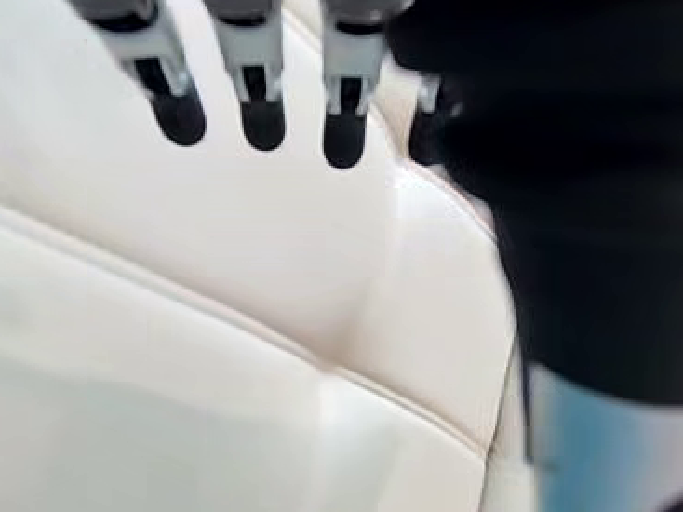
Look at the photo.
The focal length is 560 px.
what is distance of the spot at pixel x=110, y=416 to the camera 0.288m
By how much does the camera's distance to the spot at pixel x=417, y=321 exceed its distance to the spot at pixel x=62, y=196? 0.215m
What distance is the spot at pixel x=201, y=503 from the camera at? 0.326m
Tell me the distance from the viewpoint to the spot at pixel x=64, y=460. 0.270m
